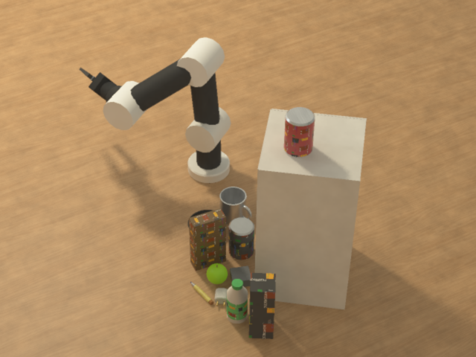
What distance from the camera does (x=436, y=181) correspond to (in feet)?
10.579

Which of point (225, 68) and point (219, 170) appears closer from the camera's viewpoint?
point (219, 170)

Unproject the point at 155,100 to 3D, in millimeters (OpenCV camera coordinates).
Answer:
(-242, -231, 2979)

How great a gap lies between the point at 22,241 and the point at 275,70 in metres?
1.158

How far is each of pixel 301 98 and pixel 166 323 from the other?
1.088 metres

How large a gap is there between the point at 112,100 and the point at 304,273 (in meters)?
0.756

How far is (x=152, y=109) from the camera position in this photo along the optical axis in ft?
11.428

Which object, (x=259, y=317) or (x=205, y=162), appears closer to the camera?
(x=259, y=317)

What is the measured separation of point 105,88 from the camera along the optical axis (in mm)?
3079

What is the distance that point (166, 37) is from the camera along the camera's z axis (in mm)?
3801

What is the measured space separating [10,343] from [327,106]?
4.547 ft

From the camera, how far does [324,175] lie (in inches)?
99.13

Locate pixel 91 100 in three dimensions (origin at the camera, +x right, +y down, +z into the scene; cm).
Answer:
(-50.8, -27.3, 352.0)

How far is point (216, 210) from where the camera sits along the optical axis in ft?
9.380

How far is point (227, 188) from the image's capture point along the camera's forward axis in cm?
307.3

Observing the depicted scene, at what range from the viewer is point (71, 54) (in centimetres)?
371.6

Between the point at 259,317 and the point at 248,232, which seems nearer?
the point at 259,317
